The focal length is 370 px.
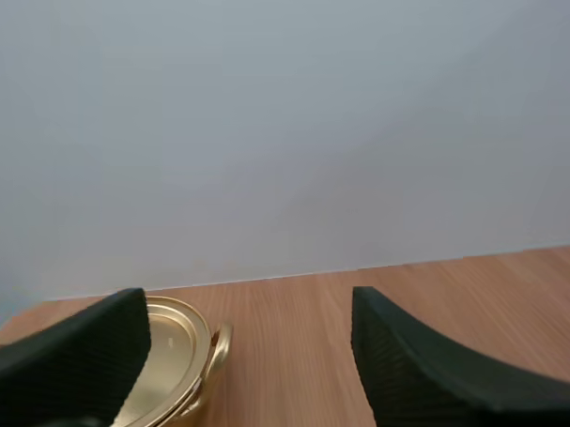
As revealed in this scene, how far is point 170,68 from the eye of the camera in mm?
399

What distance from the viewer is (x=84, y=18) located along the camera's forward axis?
373 millimetres

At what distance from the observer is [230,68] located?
1.323ft

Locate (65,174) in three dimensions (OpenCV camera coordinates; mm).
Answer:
(-264, -47, 438)

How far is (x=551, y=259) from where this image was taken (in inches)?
19.73

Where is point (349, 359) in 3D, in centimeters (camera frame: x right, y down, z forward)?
(6.6, 15.0, 37.4)

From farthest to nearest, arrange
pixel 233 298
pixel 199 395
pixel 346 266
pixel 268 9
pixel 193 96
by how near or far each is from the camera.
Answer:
1. pixel 346 266
2. pixel 233 298
3. pixel 193 96
4. pixel 268 9
5. pixel 199 395

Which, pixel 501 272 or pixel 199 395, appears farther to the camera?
pixel 501 272

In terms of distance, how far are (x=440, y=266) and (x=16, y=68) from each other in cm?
56.7

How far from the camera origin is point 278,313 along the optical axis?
0.448m

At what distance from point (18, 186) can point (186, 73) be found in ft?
0.816

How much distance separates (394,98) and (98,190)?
14.87 inches

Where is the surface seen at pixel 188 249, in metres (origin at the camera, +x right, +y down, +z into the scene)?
(-0.129, 0.048, 0.492)

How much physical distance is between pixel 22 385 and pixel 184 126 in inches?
15.32

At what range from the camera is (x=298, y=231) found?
19.38 inches

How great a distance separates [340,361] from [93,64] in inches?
16.08

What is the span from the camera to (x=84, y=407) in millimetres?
83

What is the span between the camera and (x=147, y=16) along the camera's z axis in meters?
0.376

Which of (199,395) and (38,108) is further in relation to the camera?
(38,108)

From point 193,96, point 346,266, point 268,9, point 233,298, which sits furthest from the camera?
point 346,266

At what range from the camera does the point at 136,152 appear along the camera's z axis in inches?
17.08

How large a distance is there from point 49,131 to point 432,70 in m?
0.448

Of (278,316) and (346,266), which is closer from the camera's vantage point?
(278,316)
